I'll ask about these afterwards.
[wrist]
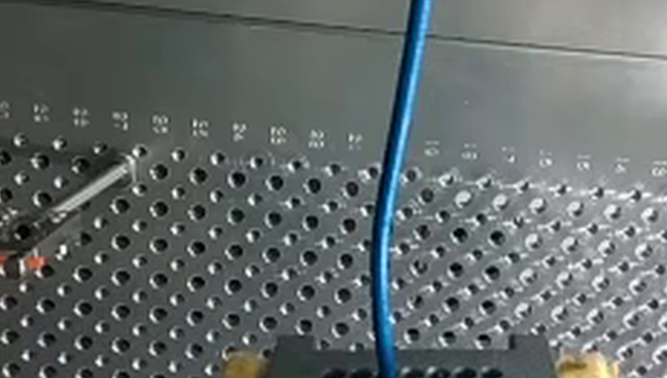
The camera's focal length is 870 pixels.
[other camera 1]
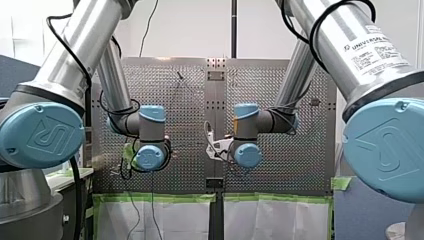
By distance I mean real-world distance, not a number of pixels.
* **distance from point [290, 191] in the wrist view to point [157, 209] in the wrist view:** 0.069 meters
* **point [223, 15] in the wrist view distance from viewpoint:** 0.423 meters
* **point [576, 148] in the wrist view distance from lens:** 0.424 meters
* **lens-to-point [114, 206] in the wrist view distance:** 0.447 meters
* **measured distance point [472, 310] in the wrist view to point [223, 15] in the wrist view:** 0.196 meters
